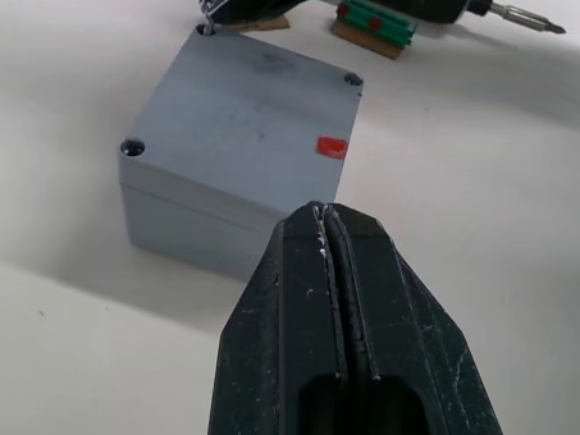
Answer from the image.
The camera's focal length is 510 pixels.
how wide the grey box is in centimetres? Approximately 6.7 cm
